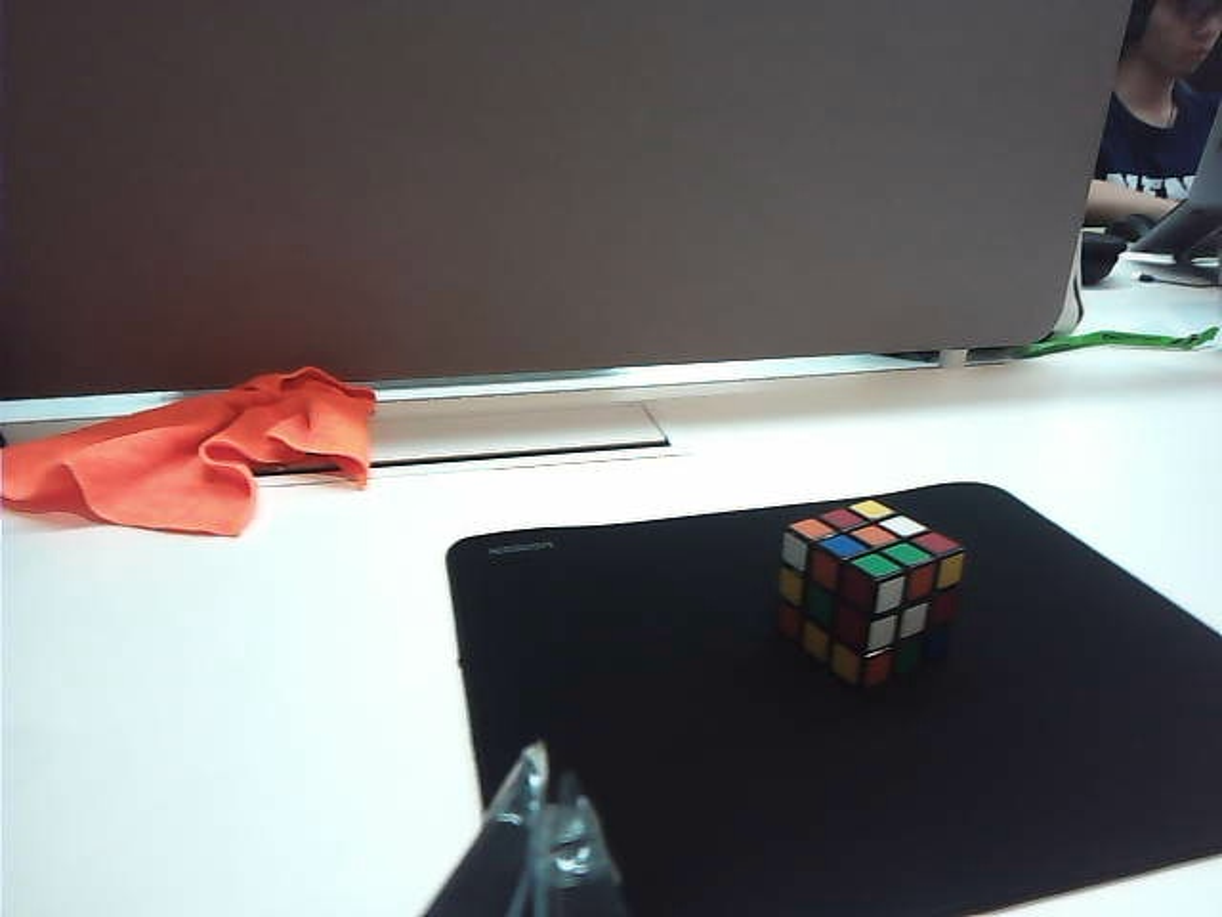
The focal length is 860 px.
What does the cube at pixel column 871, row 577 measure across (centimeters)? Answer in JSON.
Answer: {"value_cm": 8.0}
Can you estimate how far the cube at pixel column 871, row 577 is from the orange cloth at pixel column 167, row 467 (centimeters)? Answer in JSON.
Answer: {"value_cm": 44.6}
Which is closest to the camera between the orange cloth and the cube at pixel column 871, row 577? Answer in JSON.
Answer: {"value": "cube"}
